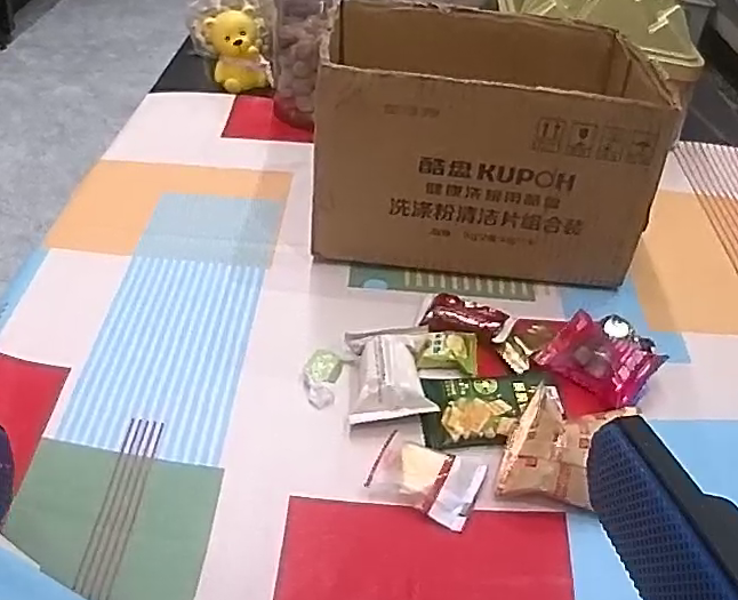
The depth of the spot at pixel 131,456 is 37.4 cm.
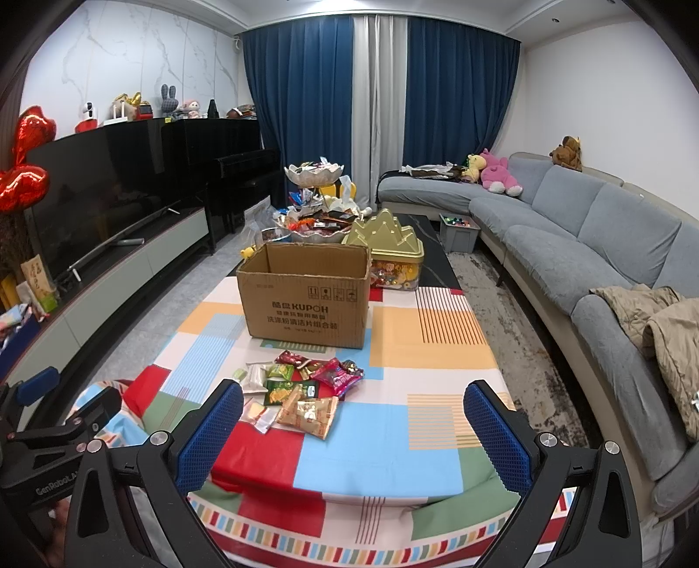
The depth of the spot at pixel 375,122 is 233.1 cm.
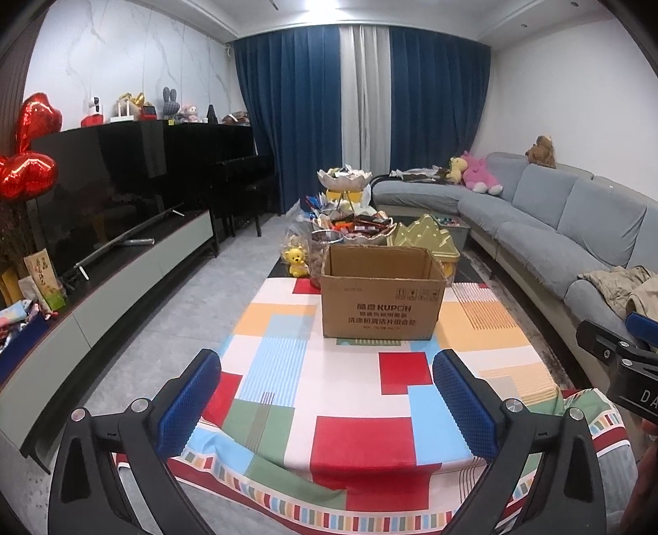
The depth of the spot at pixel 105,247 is 103.6 cm.
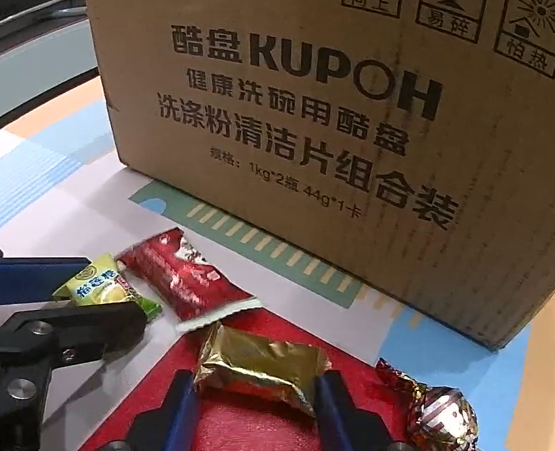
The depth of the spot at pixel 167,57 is 14.2 cm.
